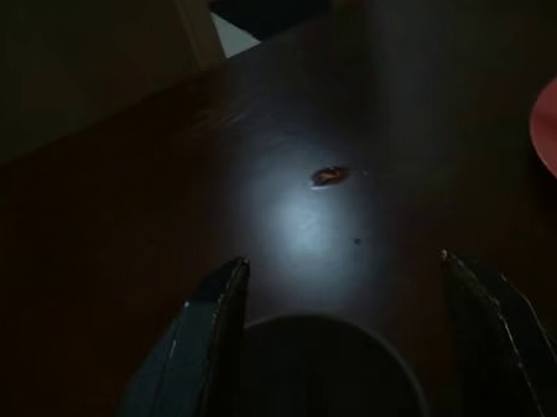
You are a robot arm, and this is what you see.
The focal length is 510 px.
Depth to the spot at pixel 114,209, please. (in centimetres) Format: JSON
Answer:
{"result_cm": 43.3}
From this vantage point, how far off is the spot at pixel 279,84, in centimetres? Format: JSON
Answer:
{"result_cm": 52.3}
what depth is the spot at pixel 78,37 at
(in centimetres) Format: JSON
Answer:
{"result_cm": 93.1}
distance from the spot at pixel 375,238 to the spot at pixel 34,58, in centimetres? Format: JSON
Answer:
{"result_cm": 83.3}
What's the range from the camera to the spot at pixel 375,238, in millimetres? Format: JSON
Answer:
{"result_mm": 329}
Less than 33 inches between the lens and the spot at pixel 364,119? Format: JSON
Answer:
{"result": true}
